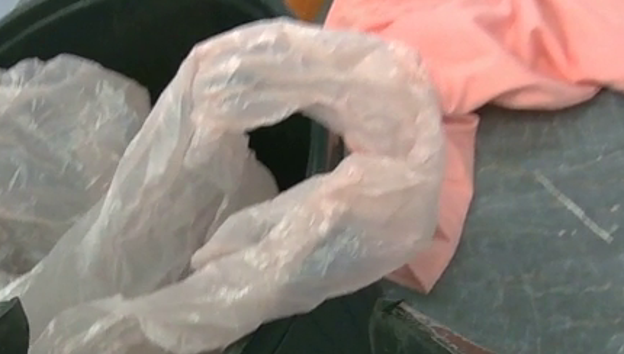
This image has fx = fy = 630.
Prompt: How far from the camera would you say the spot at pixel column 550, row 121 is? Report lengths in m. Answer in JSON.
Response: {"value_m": 0.488}

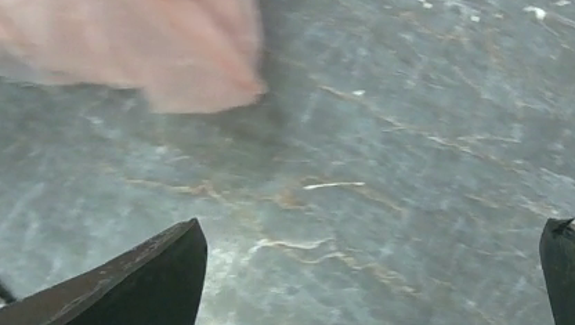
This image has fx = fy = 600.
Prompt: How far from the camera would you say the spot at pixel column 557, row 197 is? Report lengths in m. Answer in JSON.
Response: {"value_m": 0.327}

